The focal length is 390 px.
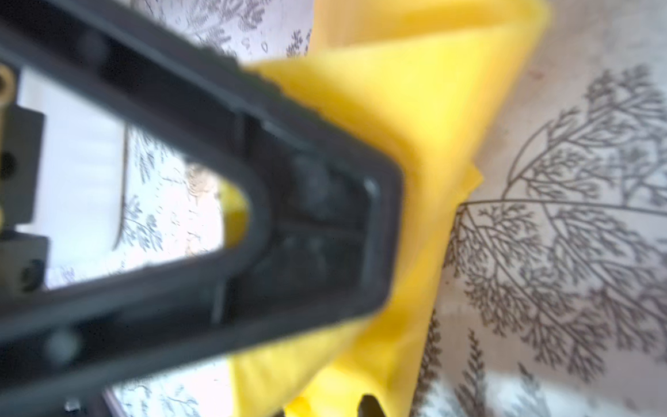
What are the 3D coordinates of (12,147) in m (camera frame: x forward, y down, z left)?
(0.084, -0.013, 0.072)

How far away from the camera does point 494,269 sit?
96mm

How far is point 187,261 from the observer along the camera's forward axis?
0.118 ft

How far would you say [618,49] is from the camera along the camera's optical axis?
0.078 m

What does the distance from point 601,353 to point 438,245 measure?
38 mm

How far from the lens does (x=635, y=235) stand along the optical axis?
77 millimetres

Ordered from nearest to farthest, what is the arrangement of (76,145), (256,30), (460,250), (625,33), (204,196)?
(625,33), (460,250), (256,30), (204,196), (76,145)

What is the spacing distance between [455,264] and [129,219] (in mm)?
257

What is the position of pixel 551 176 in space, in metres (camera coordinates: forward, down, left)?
(0.088, -0.007, -0.048)

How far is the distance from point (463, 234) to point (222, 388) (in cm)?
14.6

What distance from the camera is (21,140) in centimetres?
8.6

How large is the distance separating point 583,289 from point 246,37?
0.154 m

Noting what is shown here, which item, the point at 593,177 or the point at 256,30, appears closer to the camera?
the point at 593,177

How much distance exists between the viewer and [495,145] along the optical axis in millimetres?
96

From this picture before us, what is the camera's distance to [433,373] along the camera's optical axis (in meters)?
0.109

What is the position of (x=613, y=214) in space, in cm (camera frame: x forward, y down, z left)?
(8.0, 0.1, -5.6)

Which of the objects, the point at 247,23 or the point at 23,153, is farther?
the point at 247,23

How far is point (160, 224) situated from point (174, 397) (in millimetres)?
97

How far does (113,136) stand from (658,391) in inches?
12.09

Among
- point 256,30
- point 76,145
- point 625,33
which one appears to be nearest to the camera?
point 625,33

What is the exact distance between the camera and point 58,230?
0.253 meters

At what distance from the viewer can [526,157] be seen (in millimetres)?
91

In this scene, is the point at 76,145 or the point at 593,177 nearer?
the point at 593,177
